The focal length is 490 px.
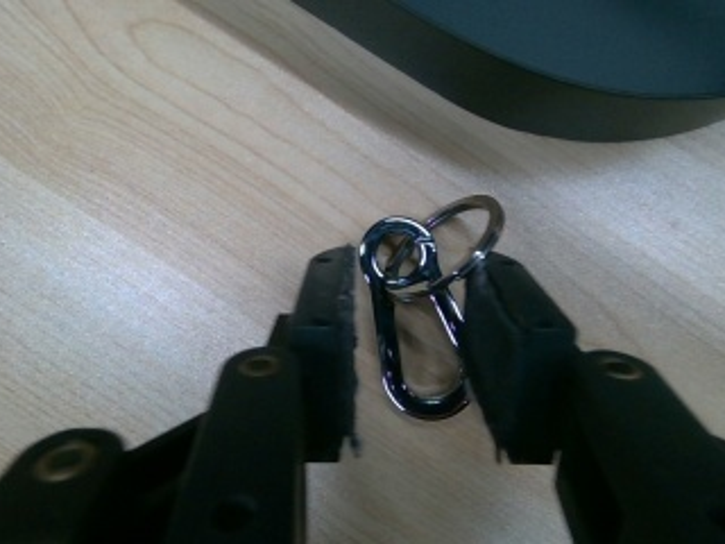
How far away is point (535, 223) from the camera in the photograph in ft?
0.394

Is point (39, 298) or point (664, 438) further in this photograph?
point (39, 298)

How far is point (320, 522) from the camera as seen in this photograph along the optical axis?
0.120m

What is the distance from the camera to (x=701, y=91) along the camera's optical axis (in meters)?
0.118

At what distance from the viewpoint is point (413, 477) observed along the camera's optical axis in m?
0.120

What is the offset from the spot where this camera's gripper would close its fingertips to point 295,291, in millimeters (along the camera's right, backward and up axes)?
(-27, -10, 2)

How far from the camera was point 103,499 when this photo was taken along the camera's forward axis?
0.054m

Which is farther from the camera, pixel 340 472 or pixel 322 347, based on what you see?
pixel 340 472

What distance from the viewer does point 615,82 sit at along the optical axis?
119 millimetres

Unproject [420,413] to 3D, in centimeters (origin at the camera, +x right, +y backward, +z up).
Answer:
(1.4, -11.6, -3.3)

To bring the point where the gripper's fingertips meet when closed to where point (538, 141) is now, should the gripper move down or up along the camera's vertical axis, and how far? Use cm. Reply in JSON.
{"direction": "up", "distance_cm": 3.9}

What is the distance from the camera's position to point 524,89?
99 millimetres

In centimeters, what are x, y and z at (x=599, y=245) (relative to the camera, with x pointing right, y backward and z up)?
(5.8, -11.9, 0.6)

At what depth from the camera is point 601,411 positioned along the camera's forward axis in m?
0.061

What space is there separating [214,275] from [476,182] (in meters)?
0.069

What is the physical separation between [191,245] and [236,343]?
0.088 feet

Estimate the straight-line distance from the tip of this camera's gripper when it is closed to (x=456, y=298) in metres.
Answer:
0.012

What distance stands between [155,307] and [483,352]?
83 mm

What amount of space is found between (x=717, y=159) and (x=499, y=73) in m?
0.065

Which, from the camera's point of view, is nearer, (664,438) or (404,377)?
(664,438)

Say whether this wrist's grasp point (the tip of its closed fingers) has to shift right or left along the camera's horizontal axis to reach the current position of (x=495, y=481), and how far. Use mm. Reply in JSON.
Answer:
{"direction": "right", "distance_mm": 22}

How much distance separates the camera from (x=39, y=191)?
0.413 ft

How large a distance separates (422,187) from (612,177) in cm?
4.7

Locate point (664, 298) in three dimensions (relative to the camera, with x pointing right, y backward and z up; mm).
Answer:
(74, -118, -6)
